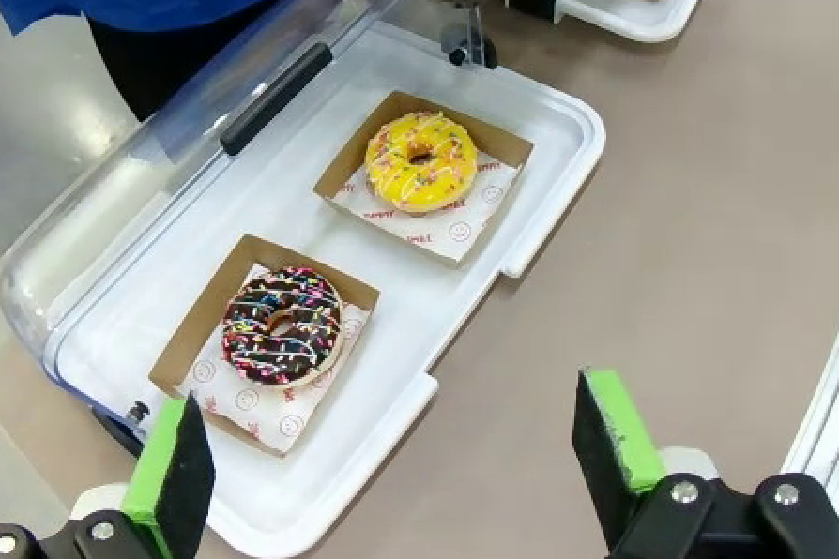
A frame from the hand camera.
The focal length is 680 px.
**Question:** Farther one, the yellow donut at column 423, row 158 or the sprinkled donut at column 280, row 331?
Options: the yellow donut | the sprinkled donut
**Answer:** the yellow donut

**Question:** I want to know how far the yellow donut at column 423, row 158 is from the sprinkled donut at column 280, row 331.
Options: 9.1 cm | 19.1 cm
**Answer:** 19.1 cm

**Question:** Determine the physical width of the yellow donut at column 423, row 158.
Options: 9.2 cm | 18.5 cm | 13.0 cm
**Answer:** 9.2 cm

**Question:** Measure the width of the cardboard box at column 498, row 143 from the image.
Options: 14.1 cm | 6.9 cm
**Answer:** 14.1 cm

